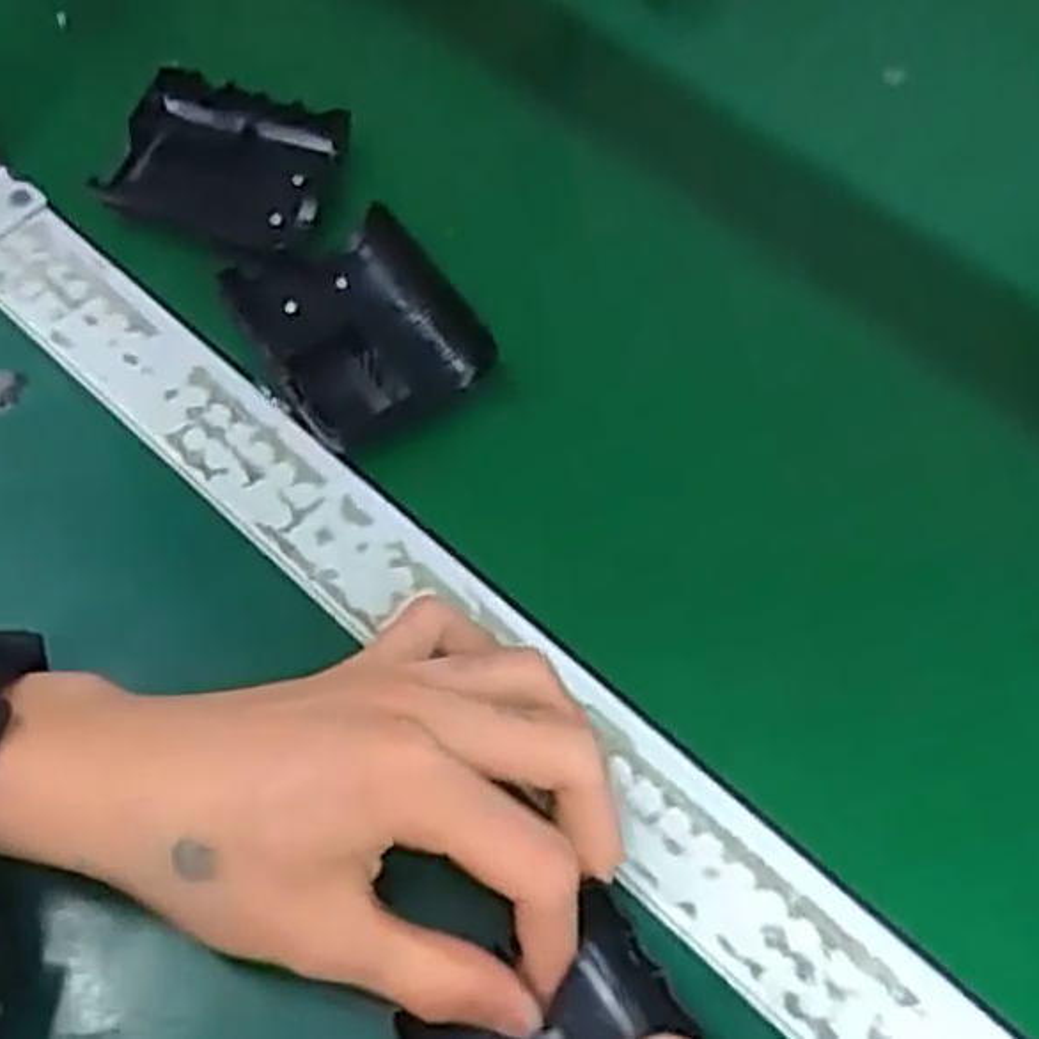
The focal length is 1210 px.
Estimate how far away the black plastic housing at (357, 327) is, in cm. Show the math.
Endpoints: (268, 388), (462, 294)
Real size ≈ 7.5 cm
Size in the image = √((462 - 268)² + (388 - 294)²) = 216 px
Distance = focal length × real size / size in the image = 1210 × 7.5 / 216 = 42.0 cm
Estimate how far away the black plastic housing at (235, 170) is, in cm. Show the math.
Endpoints: (128, 121), (334, 185)
Real size ≈ 8.1 cm
Size in the image = √((334 - 128)² + (185 - 121)²) = 216 px
Distance = focal length × real size / size in the image = 1210 × 8.1 / 216 = 45.4 cm
